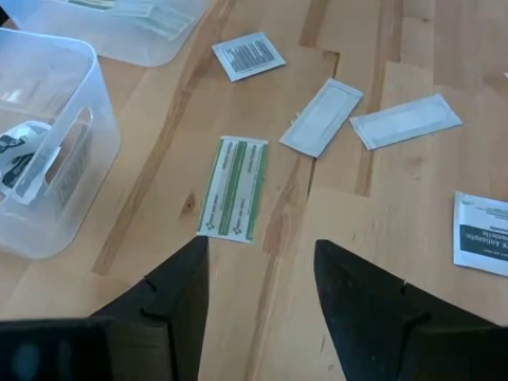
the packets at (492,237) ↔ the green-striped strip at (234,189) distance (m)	0.18
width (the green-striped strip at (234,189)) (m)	0.04
